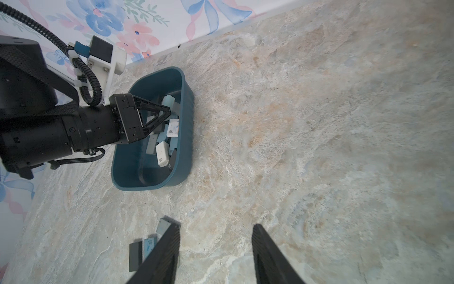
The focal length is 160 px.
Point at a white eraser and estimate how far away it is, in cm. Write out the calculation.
Location: (163, 146)
Edges: (162, 141), (162, 166)
Size in pixels = 166 - 141 = 25 px
True size ≈ 5.0 cm
Depth = focal length * true size / size in pixels = 160 * 5.0 / 25 = 32.0 cm
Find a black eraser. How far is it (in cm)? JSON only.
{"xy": [136, 246], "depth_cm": 31.2}
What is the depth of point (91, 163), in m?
0.462
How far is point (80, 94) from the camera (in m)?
0.223
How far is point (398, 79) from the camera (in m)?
0.239
